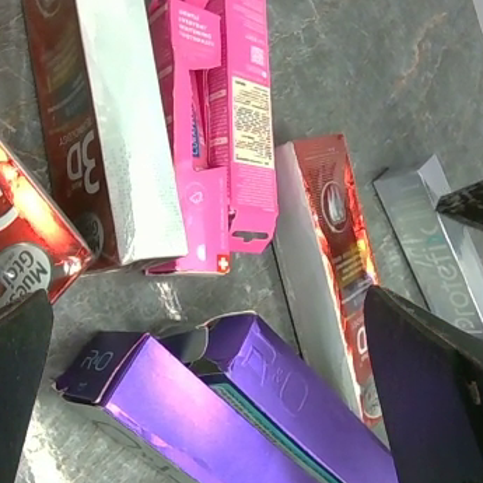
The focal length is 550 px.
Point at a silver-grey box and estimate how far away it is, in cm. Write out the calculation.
Location: (438, 249)
Opposite edges: (412, 268), (473, 242)
Apparent size = √((473 - 412)² + (268 - 242)²) = 66 px
Actual size ≈ 5.5 cm
Depth = focal length · actual size / apparent size = 550 · 5.5 / 66 = 45.8 cm
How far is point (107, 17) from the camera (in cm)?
25.3
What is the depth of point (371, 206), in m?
0.464
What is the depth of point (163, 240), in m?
0.255
